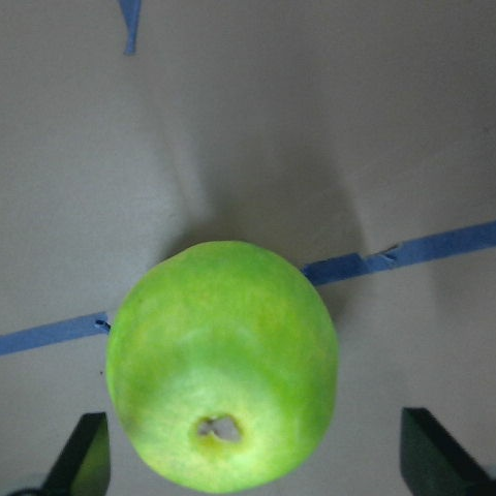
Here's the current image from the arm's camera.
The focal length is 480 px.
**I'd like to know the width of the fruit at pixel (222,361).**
7.4 cm

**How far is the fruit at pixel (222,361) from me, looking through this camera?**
13.4 cm

